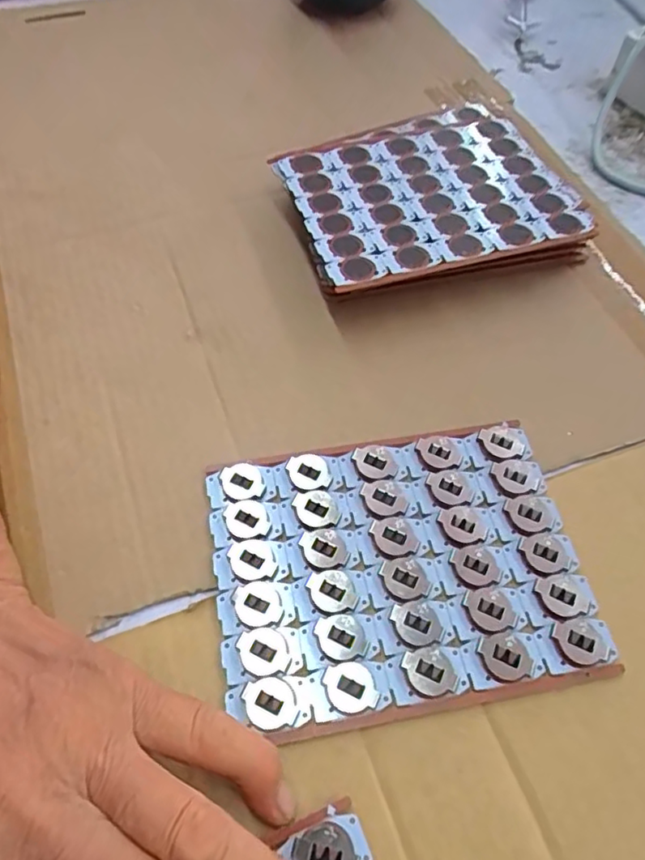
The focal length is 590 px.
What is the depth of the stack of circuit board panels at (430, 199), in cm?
34.4
